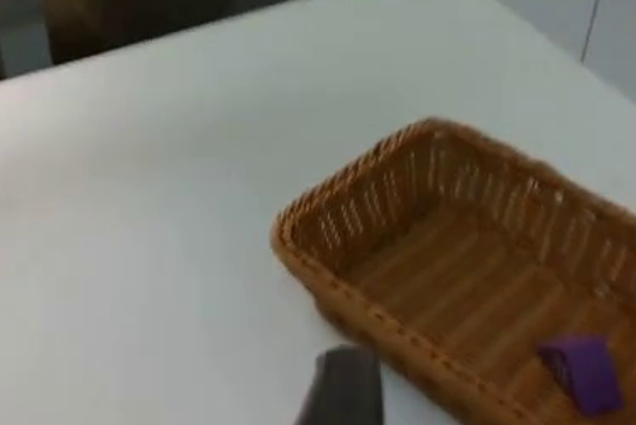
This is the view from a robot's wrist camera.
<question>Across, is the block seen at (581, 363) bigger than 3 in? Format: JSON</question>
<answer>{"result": false}</answer>
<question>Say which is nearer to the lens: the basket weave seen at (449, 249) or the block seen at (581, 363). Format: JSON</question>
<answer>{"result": "block"}</answer>
